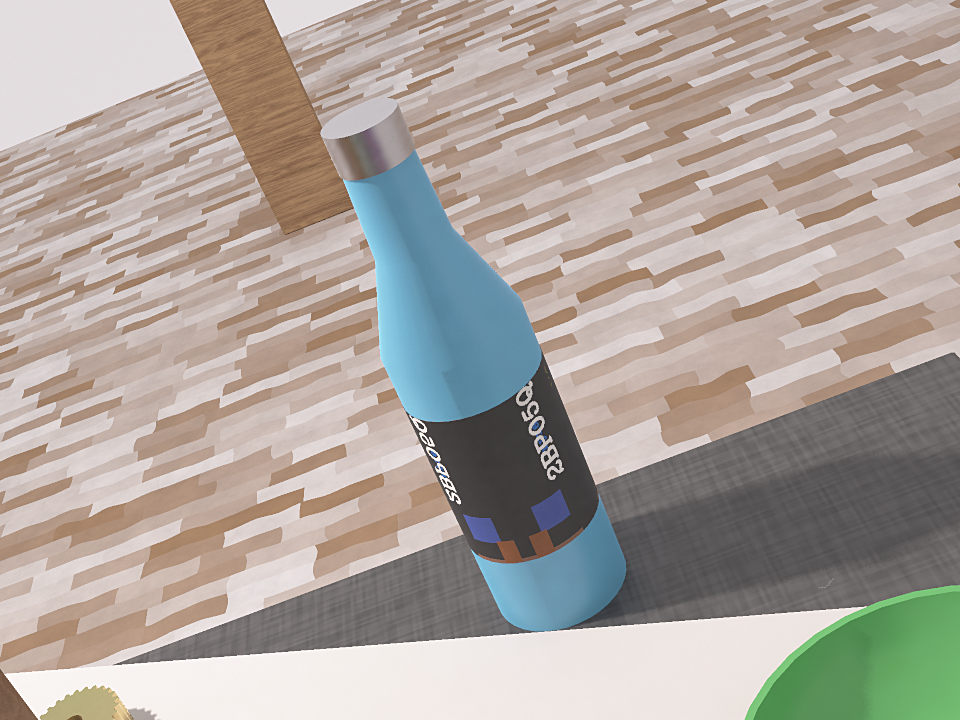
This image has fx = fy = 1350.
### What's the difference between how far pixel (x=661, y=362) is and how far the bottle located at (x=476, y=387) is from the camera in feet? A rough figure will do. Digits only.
6

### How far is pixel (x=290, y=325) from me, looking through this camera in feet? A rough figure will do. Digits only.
9

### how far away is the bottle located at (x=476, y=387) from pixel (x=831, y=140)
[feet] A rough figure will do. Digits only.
7

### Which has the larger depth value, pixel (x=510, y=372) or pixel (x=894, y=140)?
pixel (x=894, y=140)

